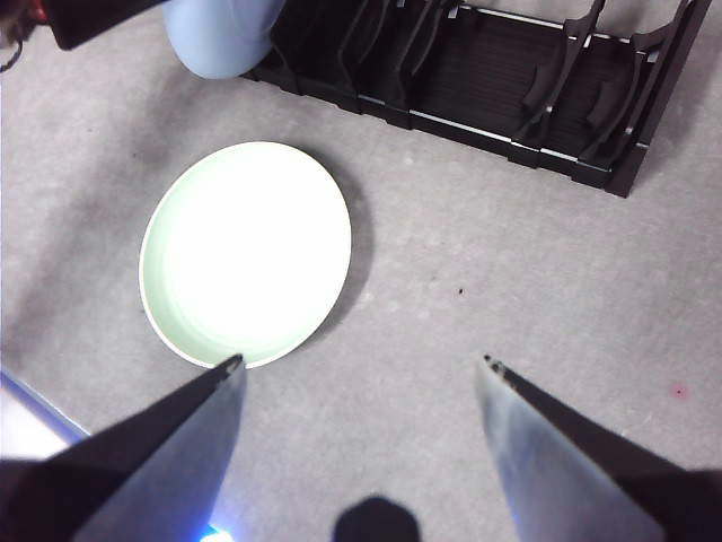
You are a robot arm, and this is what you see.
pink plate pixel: not in view
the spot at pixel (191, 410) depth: 3.8 inches
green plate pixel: (245, 253)
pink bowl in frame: no
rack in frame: yes
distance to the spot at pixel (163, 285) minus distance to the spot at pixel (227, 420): 13.5 inches
